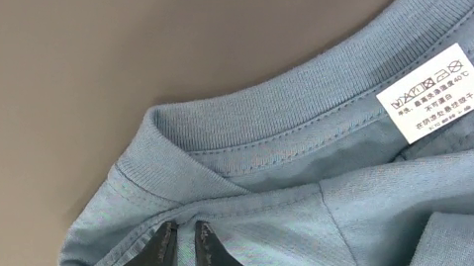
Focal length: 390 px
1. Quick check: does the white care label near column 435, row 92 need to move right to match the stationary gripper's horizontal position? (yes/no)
no
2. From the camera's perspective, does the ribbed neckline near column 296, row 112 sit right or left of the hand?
right
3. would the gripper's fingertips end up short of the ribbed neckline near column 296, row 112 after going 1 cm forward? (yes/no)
yes
